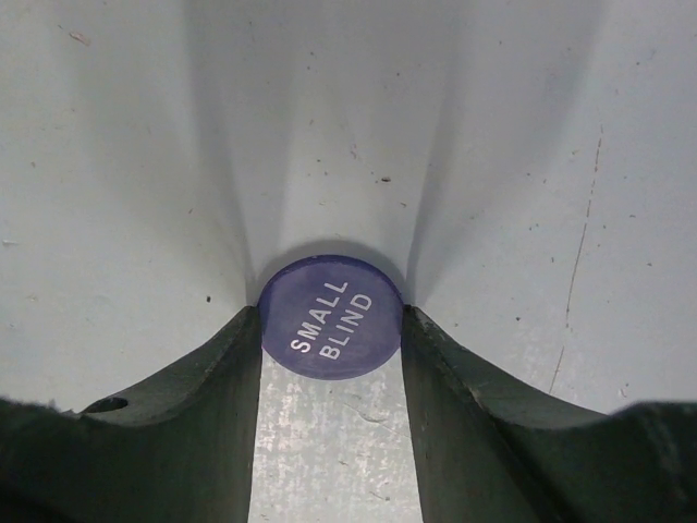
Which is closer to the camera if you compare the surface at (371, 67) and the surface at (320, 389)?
the surface at (371, 67)
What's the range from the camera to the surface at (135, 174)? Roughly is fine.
125 millimetres
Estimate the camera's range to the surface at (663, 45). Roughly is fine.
114 millimetres
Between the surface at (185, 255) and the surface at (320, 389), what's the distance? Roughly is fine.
68 millimetres
